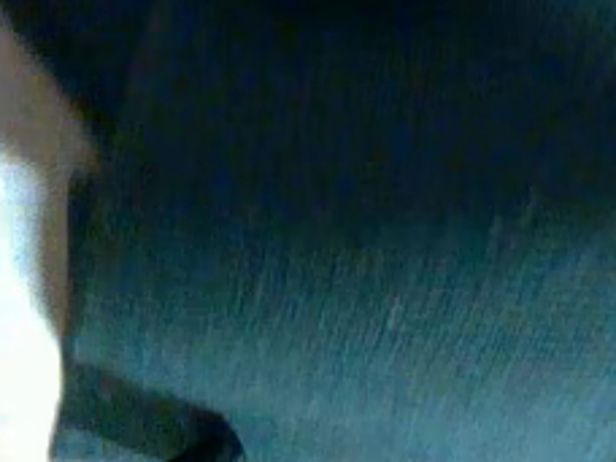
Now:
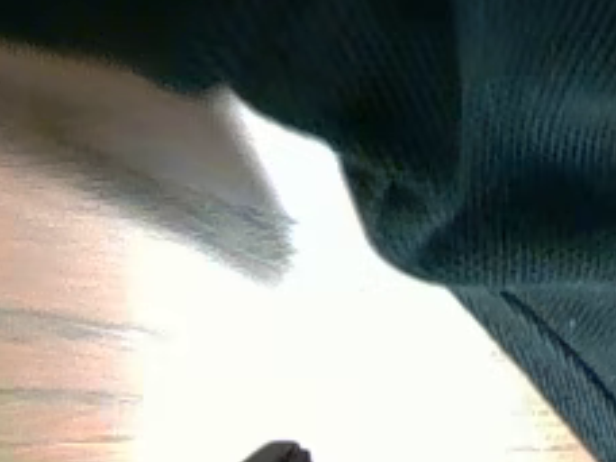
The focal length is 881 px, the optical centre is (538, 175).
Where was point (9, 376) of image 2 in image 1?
out of view
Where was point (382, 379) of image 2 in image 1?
out of view
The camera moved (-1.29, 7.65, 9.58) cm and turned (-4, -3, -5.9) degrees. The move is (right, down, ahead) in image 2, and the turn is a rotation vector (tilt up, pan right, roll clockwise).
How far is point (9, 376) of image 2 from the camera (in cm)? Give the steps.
Same point in image 1: out of view, so can't triangulate
Depth by eye ≈ 10.2 cm
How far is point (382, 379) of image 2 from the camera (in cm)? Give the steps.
Same point in image 1: out of view, so can't triangulate
Depth by eye ≈ 11.9 cm
